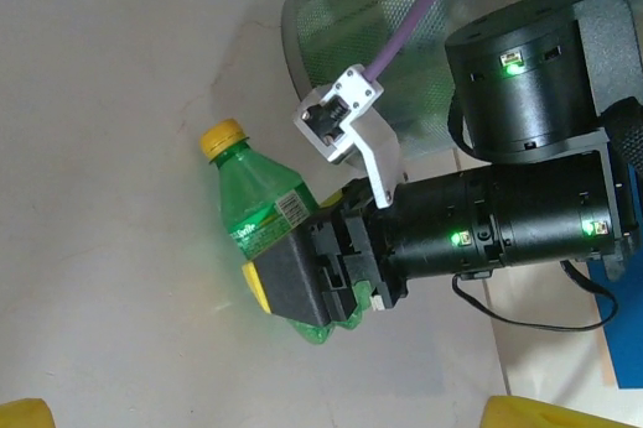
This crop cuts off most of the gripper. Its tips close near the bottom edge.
Measured left/right from the fingertips, the bottle sits 2 millimeters to the right.
Along the tool axis, the bottle sits beyond the tool tip by 214 millimeters.
